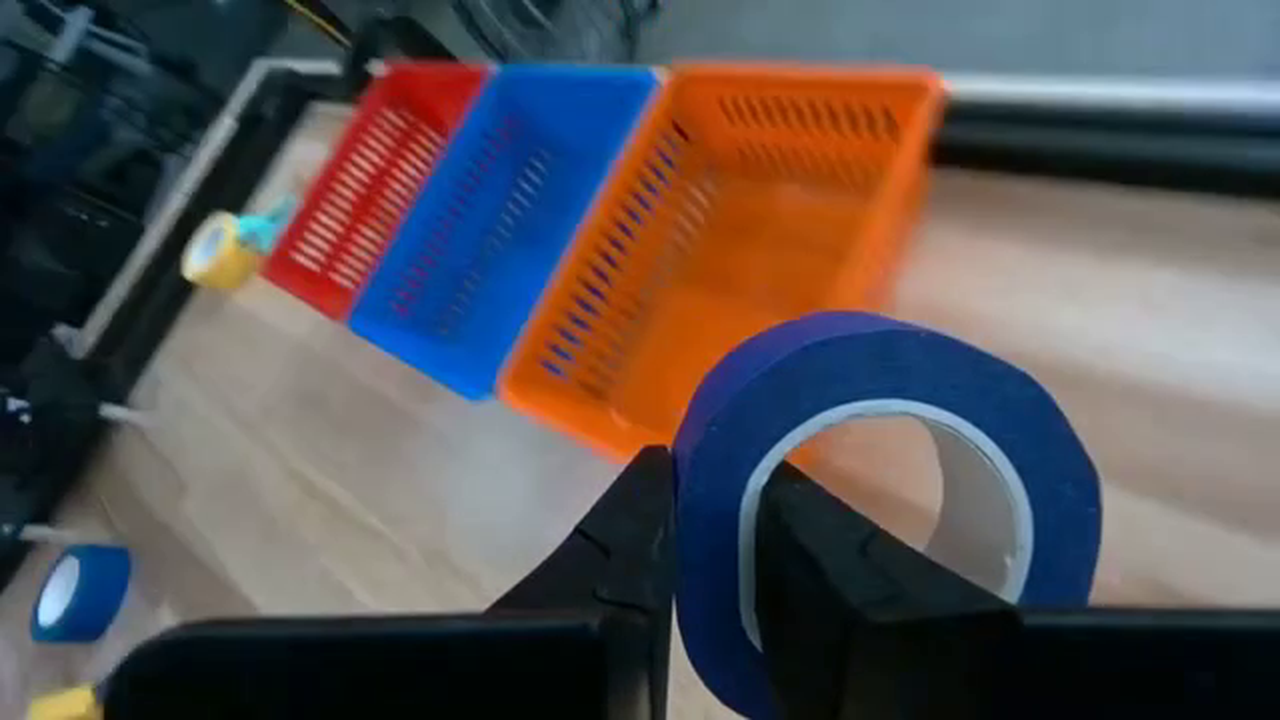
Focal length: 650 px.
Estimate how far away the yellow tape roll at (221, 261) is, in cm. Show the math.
True size: about 5.0 cm
Edges: (194, 281), (238, 237)
Apparent size = sqrt((238 - 194)^2 + (281 - 237)^2) = 62 px
Depth = focal length * true size / apparent size = 650 * 5.0 / 62 = 52.4 cm
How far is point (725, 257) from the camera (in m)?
0.283
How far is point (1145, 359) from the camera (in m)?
0.192
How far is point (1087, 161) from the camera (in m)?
0.216
